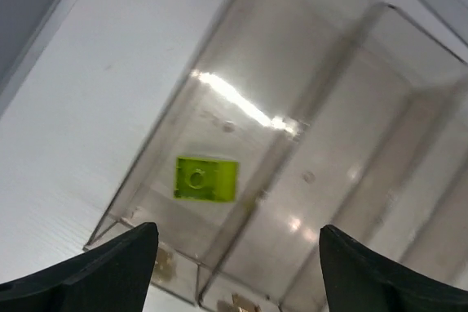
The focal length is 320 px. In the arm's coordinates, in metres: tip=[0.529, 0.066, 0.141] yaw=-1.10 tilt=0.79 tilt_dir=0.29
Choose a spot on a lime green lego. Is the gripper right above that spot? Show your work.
Lime green lego: pixel (203, 179)
Where the gripper would land: (219, 203)
Gap right in the picture ≈ -0.012 m
Gap up in the picture ≈ 0.018 m
Picture right, in the arm's axes = (cos(yaw), sin(yaw)) = (cos(-1.10), sin(-1.10)) = (0.454, -0.891)
Picture up, in the arm's axes = (-sin(yaw), cos(yaw)) = (0.891, 0.454)
Move = gap right × picture right + gap up × picture up = -0.012 × (0.454, -0.891) + 0.018 × (0.891, 0.454) = (0.011, 0.019) m
Goal = tip + move = (0.529, 0.066) + (0.011, 0.019) = (0.540, 0.085) m
Distance to move = √(0.011² + 0.019²) = 0.022 m
Lined up (within 0.02 m)? 0.022 ≥ 0.02, so no
